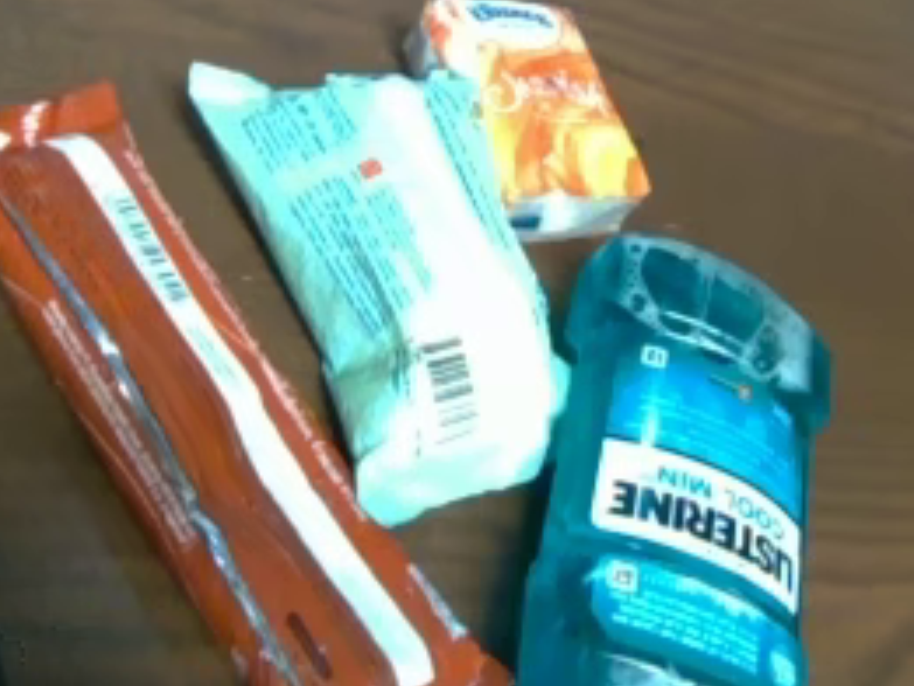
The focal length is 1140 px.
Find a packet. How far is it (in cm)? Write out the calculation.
Pixel: (369, 673)
Edges: (128, 497), (293, 398)
Apparent size = √((293 - 128)² + (497 - 398)²) = 192 px
Real size ≈ 4.1 cm
Depth = focal length · real size / apparent size = 1140 · 4.1 / 192 = 24.3 cm
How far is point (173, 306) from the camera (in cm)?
25.5
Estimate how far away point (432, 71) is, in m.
0.318
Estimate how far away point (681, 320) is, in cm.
28.9
